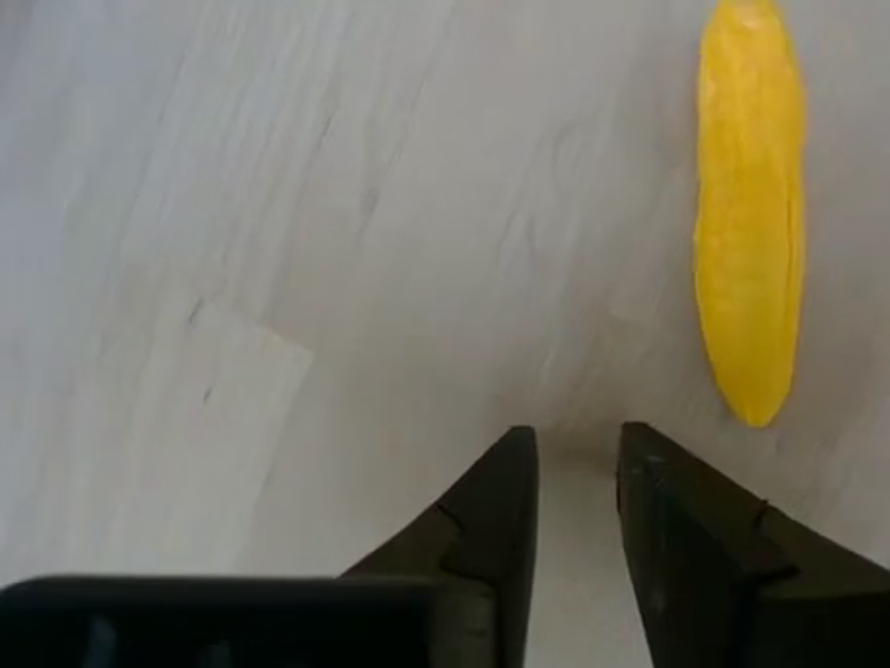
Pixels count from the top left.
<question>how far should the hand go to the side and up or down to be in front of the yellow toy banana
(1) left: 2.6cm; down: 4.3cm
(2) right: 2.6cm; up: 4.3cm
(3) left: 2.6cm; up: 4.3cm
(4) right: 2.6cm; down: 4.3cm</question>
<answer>(2)</answer>
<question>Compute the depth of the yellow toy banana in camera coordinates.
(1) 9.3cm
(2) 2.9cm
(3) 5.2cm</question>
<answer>(1)</answer>
